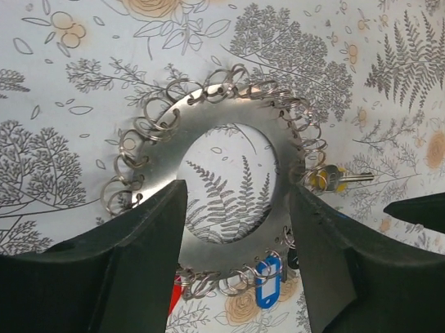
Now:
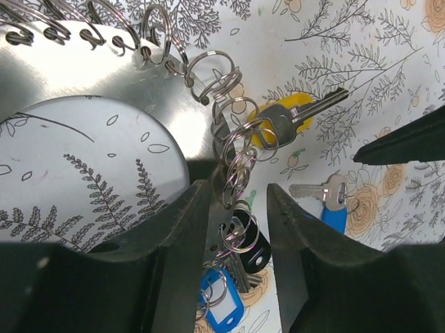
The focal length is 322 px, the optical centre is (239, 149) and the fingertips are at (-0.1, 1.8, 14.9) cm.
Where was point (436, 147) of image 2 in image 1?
[433, 218]
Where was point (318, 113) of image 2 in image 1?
[354, 183]
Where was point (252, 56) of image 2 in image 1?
[335, 141]
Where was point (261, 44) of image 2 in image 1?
[341, 137]
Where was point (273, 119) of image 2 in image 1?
[328, 173]
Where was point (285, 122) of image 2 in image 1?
[334, 178]
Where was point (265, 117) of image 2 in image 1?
[324, 169]
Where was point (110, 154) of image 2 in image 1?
[259, 164]
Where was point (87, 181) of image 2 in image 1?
[244, 173]
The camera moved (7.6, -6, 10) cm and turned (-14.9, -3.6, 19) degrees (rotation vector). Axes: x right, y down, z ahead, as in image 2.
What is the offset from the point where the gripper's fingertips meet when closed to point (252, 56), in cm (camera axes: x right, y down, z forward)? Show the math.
Same point in image 1: (335, 141)
Lens distortion: small
Corrected for the turn = (335, 141) rotated by (14.9, 3.6, -19) degrees = (340, 18)
Disparity in x = 340 − 252 = 88 px
Pixels from centre = 340 − 239 = 101 px
Depth = (focal length × move right − pixels from centre × move ahead) / disparity = (322 × 7.6 − 101 × 10) / 88 = (2447.2 − 1010) / 88 = 1437.2 / 88 = 16.3 cm
Right of the camera = (x − centre x) × depth / focal length = (252 − 239) × 16.3 / 322 = 0.7 cm
Down from the camera = (y − centre y) × depth / focal length = (56 − 149) × 16.3 / 322 = -4.7 cm
Offset = (right, down, depth) − fingertips = (0.7, -4.7, 16.3) − (-0.1, 1.8, 14.9) = (0.8, -6.5, 1.4) cm
Would the fingertips close on that exact spot? no
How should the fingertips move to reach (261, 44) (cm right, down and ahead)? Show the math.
Same point in image 1: (341, 137)
Lens distortion: small
Corrected for the turn = (341, 137) rotated by (14.9, 3.6, -19) degrees = (345, 11)
Disparity in x = 345 − 261 = 84 px
Pixels from centre = 345 − 239 = 106 px
Depth = (focal length × move right − pixels from centre × move ahead) / disparity = (322 × 7.6 − 106 × 10) / 84 = (2447.2 − 1060) / 84 = 1387.2 / 84 = 16.5 cm
Right of the camera = (x − centre x) × depth / focal length = (261 − 239) × 16.5 / 322 = 1.1 cm
Down from the camera = (y − centre y) × depth / focal length = (44 − 149) × 16.5 / 322 = -5.4 cm
Offset = (right, down, depth) − fingertips = (1.1, -5.4, 16.5) − (-0.1, 1.8, 14.9) = (1.2, -7.2, 1.6) cm
Would the fingertips close on that exact spot? no
